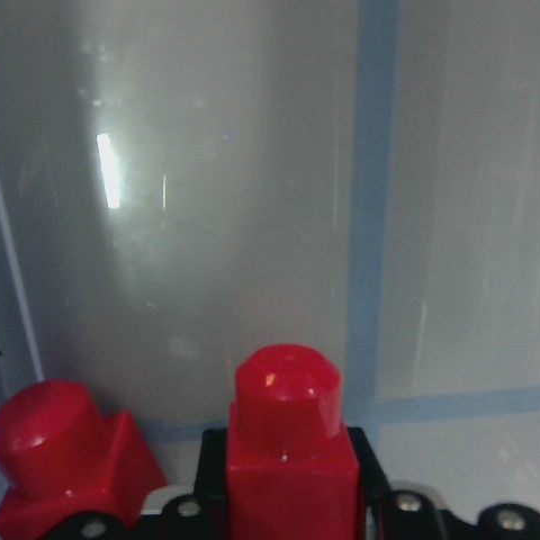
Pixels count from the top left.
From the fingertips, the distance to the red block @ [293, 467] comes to 4.4 cm.
